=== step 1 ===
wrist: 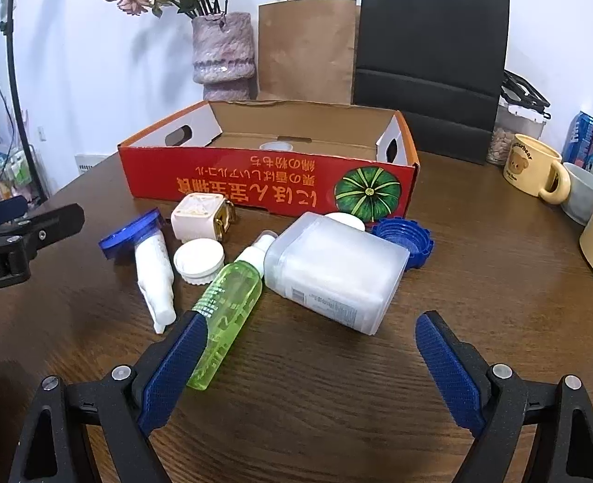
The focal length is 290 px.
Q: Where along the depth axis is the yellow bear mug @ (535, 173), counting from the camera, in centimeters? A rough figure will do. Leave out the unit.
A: 31
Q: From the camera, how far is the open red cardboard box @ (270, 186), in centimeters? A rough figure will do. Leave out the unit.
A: 26
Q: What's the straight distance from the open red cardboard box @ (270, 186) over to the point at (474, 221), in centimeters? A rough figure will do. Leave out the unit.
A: 23
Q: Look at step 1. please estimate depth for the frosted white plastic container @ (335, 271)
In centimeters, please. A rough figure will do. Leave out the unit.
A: 17
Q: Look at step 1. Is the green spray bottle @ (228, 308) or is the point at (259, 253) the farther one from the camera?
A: point at (259, 253)
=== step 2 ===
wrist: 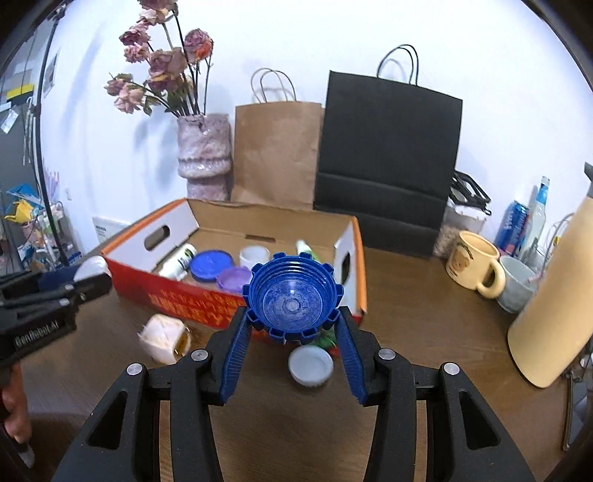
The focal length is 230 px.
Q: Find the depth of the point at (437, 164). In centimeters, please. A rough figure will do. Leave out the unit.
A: 32
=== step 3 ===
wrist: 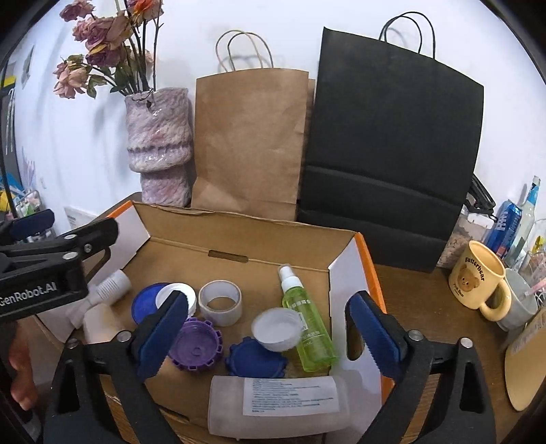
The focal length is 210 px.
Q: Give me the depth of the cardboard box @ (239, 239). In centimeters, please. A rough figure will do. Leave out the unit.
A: 27
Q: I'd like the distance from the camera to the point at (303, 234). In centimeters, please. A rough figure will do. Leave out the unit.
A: 25
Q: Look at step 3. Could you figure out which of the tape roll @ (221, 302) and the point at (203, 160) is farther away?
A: point at (203, 160)
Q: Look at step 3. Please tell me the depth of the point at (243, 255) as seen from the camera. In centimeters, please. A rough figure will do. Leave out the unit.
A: 28
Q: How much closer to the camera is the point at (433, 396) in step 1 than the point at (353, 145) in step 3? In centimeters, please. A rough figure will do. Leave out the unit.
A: 9
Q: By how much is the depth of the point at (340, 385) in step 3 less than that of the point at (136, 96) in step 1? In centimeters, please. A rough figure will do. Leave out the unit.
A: 58
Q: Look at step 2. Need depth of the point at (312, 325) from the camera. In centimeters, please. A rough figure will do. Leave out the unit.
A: 11
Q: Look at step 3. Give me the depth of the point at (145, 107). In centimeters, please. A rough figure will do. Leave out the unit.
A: 25
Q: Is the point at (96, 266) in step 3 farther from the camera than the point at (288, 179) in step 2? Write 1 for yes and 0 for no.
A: 0
